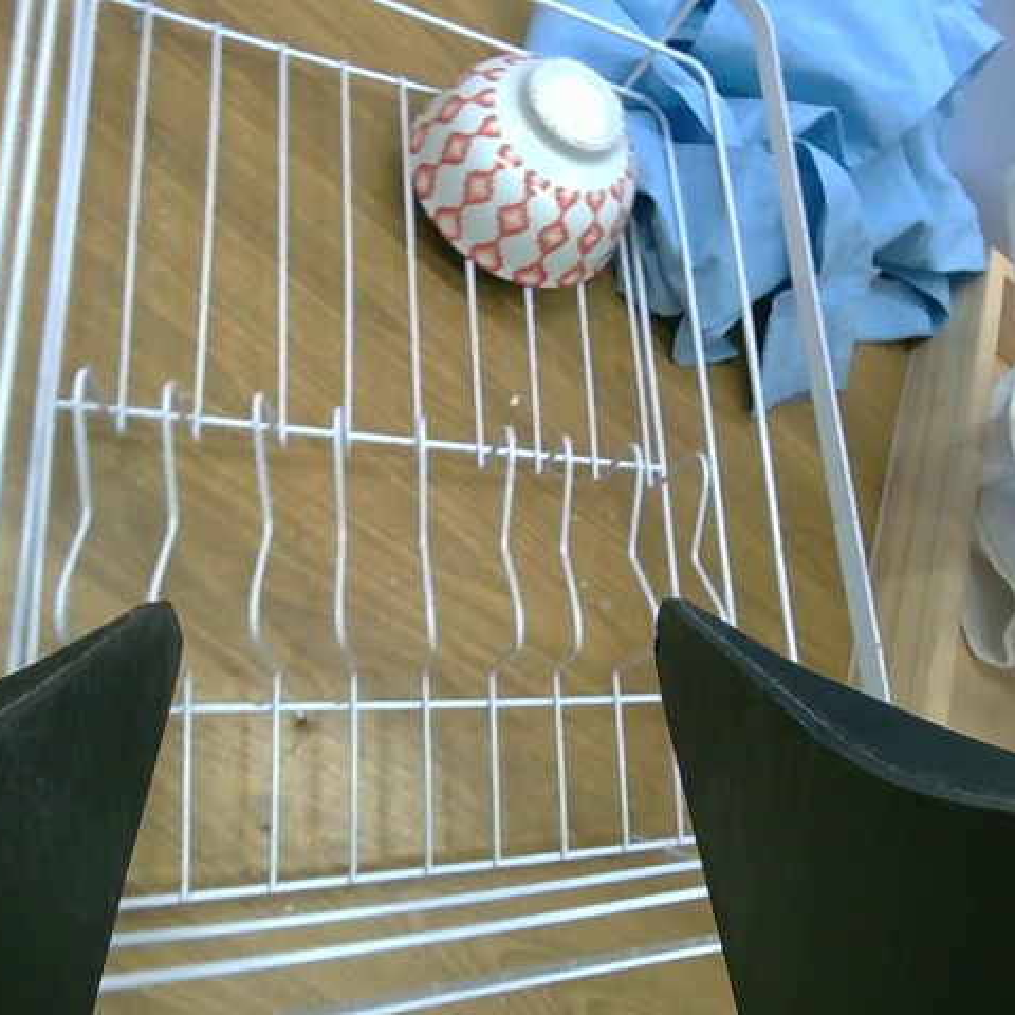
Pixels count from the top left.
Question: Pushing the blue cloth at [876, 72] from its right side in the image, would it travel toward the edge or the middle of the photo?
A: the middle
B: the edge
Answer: A

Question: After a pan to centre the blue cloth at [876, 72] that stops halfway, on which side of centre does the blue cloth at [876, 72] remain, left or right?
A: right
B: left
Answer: A

